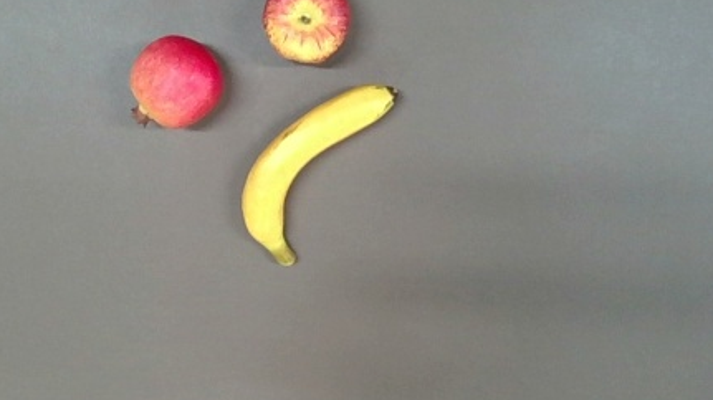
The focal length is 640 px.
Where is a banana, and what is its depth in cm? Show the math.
Pixel: (278, 171)
Endpoints: (256, 241), (353, 87)
Span in pixels = sqrt((353 - 256)**2 + (241 - 87)**2) = 182 px
Actual span ~ 16.6 cm
Distance = focal length * actual span / span in pixels = 640 * 16.6 / 182 = 58.4 cm
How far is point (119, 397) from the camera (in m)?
0.675
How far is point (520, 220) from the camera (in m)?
0.612
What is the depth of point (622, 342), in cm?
63.3
